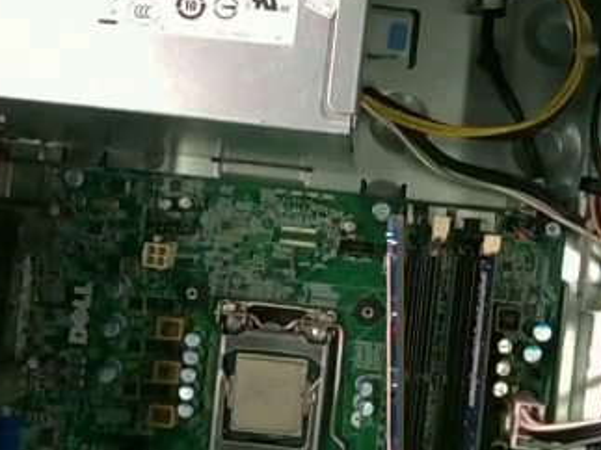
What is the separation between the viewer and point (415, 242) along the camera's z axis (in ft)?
1.00

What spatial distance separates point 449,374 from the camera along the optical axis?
0.30m

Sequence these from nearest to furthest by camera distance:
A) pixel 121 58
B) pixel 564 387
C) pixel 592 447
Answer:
1. pixel 121 58
2. pixel 592 447
3. pixel 564 387

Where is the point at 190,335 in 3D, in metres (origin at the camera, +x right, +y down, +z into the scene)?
(-0.045, 0.046, 0.310)

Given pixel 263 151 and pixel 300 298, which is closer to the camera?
pixel 263 151

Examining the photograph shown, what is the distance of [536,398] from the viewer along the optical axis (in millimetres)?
298

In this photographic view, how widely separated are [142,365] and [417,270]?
123mm

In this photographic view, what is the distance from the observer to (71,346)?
0.32 meters

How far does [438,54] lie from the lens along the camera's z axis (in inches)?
12.58

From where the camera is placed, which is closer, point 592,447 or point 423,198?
point 592,447

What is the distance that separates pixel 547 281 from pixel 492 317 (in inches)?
1.21

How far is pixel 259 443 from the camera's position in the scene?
1.020 feet

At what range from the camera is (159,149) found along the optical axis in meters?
0.31

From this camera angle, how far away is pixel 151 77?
6.89 inches

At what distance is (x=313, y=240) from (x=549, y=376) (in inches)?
4.50

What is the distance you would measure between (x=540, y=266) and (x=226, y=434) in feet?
0.49

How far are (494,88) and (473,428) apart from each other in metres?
0.14

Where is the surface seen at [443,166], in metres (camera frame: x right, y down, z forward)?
(0.060, -0.025, 0.306)

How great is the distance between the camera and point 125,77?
17.6 cm

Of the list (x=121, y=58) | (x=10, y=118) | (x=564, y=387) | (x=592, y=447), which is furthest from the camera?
(x=564, y=387)

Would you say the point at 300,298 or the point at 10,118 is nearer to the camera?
the point at 10,118

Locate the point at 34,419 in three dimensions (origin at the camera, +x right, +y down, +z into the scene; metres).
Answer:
(-0.112, 0.082, 0.322)

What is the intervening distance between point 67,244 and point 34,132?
5.7 centimetres
